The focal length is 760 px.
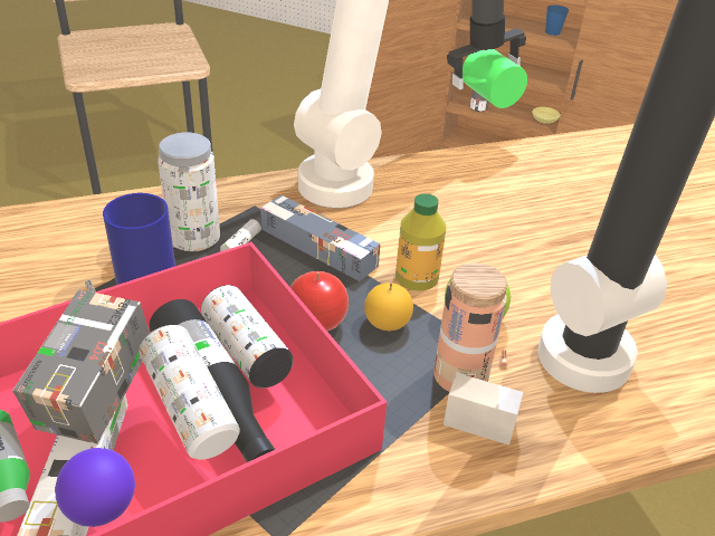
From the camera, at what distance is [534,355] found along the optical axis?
3.028ft

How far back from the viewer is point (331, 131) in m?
1.07

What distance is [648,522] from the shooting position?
5.689 feet

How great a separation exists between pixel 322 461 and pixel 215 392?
12.6 centimetres

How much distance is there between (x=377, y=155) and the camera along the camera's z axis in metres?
2.83

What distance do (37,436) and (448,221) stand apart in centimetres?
62.7

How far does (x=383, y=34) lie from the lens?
8.300 ft

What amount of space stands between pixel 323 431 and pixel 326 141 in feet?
1.60

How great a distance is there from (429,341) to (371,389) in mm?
184

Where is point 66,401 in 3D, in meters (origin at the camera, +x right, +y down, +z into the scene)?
(-0.263, 0.121, 0.690)

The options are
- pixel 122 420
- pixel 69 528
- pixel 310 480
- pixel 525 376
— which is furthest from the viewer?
pixel 525 376

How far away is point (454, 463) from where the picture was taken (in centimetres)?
79.4

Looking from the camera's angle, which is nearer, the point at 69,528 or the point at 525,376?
the point at 69,528

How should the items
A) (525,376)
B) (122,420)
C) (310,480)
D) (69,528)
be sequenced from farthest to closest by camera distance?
1. (525,376)
2. (122,420)
3. (310,480)
4. (69,528)

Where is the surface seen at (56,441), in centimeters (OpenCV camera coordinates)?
(-29.1, 16.8, 73.9)

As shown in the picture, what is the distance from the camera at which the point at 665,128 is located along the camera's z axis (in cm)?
68.3

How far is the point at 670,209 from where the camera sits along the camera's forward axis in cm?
74.3

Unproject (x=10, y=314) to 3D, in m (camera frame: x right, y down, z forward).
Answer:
(-0.425, 0.057, 0.936)

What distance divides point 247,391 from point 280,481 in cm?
10.8

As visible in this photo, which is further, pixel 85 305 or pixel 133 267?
pixel 133 267

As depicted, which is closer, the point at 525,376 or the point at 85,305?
the point at 85,305

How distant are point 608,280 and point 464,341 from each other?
0.16 meters

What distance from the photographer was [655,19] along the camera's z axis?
7.844ft
